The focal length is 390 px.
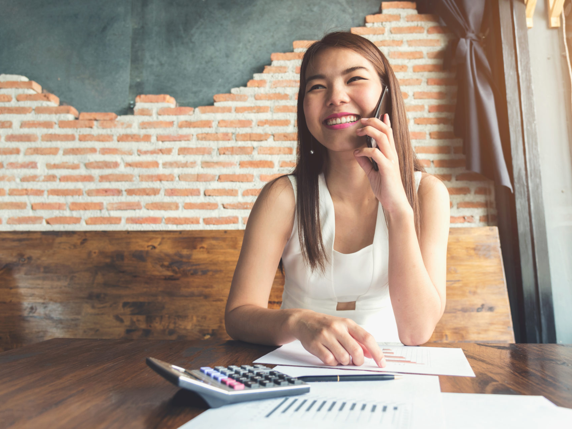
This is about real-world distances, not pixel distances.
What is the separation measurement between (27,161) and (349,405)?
254 cm

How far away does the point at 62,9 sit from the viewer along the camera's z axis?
2.56 meters

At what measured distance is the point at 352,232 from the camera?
1.19 m

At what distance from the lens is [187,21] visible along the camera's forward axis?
8.31ft

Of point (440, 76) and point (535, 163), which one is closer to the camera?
point (535, 163)

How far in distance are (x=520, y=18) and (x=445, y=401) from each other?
2.19 m

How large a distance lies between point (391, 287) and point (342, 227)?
293 mm

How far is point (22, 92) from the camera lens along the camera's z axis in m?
2.41

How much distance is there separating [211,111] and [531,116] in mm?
1720

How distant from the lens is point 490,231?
5.67 feet

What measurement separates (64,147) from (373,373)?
2374 mm

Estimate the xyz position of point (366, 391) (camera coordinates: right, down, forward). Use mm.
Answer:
(99, 219, 489)

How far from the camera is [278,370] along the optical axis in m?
0.62

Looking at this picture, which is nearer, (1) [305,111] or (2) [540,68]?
(1) [305,111]

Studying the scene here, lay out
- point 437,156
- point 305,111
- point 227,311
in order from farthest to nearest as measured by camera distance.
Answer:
point 437,156 → point 305,111 → point 227,311

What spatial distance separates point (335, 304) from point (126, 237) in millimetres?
1105

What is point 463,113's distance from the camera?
219cm

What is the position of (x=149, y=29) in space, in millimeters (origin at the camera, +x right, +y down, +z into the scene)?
(-883, -1193, 2539)

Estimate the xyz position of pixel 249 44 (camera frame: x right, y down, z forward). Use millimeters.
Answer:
(-231, -1076, 2487)

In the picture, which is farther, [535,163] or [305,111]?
[535,163]

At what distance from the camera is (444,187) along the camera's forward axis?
1219 mm

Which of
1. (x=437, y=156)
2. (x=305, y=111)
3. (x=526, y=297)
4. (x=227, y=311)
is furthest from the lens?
(x=437, y=156)

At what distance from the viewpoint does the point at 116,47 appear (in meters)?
2.53
